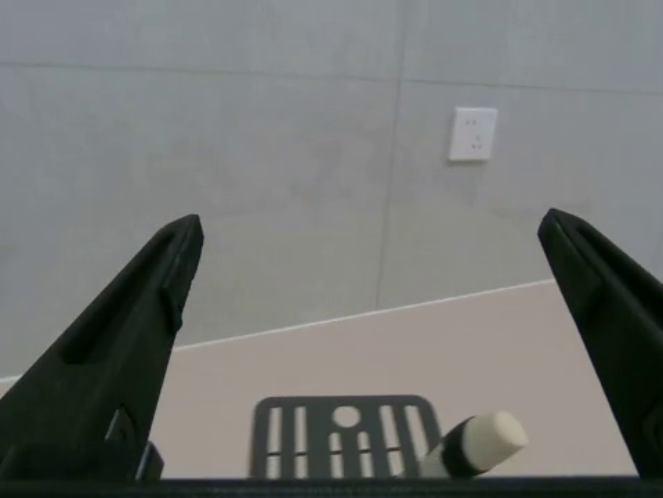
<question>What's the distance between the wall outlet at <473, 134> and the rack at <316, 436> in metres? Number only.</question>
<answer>0.623</answer>
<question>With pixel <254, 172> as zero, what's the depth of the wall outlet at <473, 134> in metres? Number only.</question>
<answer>0.123</answer>
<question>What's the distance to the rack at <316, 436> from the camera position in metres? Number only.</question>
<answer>0.274</answer>
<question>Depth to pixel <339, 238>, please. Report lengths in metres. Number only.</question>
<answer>0.727</answer>
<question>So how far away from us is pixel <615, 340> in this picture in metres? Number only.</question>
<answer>0.091</answer>
